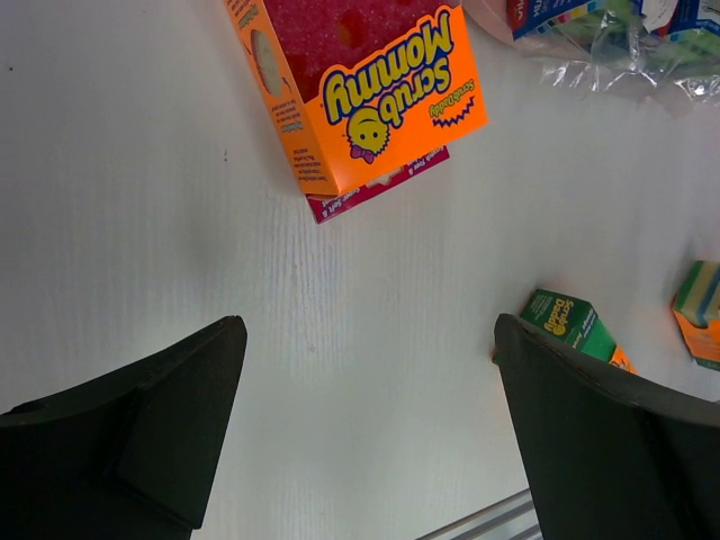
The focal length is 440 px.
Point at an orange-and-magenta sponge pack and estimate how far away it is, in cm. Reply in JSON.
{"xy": [368, 83], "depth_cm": 20.1}
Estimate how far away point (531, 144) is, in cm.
31.9
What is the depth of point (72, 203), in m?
0.185
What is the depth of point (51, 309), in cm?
18.8
